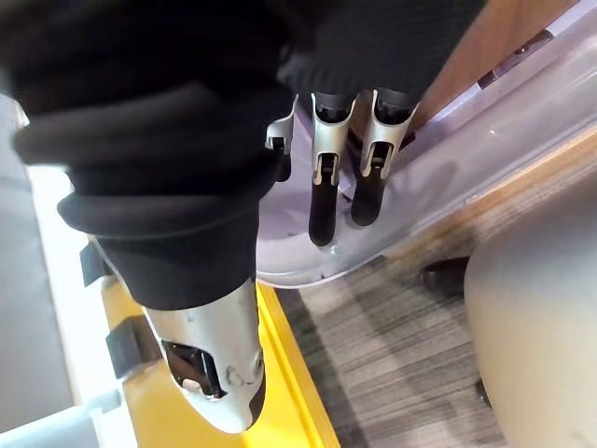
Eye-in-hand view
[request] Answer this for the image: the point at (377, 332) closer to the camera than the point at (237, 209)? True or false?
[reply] False.
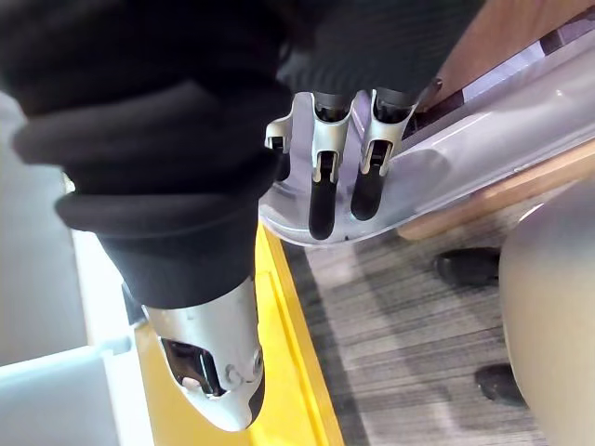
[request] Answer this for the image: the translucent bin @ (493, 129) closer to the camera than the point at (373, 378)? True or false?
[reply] True.
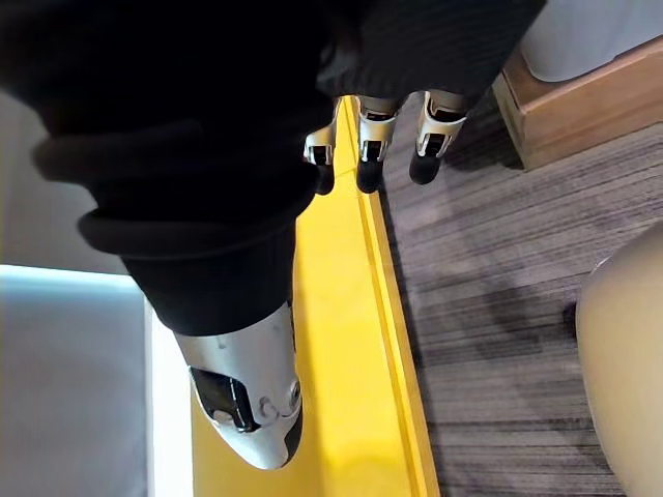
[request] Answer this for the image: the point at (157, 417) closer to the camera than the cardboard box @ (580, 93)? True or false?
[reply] False.
